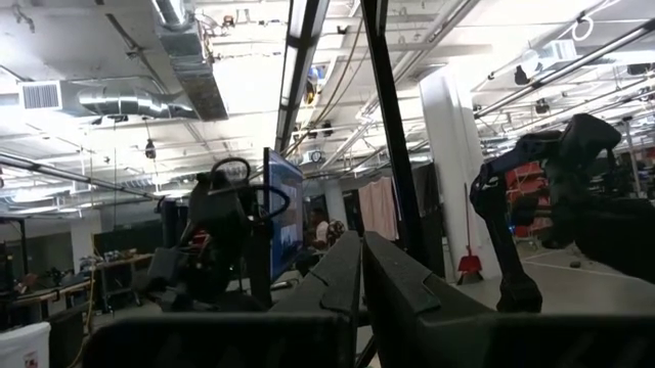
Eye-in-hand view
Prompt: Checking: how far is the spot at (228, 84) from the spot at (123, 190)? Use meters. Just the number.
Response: 2.933

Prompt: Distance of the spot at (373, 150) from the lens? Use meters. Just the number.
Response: 5.730

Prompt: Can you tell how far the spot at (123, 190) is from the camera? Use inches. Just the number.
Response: 206.2

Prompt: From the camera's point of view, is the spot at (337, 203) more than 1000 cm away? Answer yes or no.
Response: No

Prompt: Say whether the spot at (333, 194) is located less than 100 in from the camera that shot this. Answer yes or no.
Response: No

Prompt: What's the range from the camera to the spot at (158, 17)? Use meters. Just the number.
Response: 2.376

